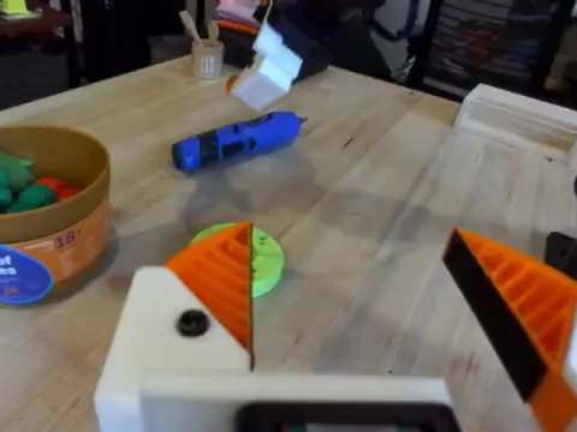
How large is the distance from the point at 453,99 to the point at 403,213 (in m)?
1.41

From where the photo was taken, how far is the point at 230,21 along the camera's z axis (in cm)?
90.0

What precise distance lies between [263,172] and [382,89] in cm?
45.8

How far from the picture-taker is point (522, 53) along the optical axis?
1619mm

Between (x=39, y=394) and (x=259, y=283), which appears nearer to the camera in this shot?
(x=39, y=394)

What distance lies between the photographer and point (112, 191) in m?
0.48

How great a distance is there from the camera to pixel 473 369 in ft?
1.20

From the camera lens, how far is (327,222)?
19.70 inches

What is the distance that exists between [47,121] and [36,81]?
8.651ft

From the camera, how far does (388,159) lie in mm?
659

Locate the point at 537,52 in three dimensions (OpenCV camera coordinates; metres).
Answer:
(0.849, -0.562, 1.595)

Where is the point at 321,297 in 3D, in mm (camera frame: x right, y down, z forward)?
(29, 74, 401)

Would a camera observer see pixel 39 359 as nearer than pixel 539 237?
Yes

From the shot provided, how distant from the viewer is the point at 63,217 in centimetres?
29.5

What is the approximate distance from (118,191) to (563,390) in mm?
457

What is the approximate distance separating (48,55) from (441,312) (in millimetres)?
3614

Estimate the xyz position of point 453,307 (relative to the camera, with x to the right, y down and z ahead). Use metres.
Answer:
(0.151, 0.085, 0.419)

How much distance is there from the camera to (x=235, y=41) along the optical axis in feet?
2.86

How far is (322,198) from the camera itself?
53.9cm

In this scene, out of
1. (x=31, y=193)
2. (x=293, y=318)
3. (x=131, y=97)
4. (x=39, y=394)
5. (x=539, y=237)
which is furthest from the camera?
(x=131, y=97)

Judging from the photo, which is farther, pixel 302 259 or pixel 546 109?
pixel 546 109

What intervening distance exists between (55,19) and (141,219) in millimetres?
1300

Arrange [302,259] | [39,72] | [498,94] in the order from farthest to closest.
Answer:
[39,72] → [498,94] → [302,259]
